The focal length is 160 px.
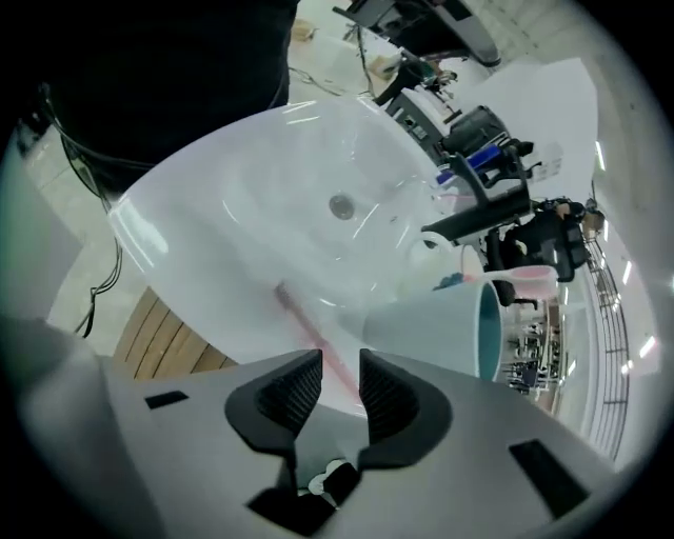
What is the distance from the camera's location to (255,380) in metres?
0.069

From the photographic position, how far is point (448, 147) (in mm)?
1654

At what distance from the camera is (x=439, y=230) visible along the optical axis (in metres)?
0.239

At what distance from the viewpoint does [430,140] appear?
82.2 cm

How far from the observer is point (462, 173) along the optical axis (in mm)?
156

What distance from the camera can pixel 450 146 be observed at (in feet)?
5.299

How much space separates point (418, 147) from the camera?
35.2 cm

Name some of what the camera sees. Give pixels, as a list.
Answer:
- pink toothbrush (306,322)
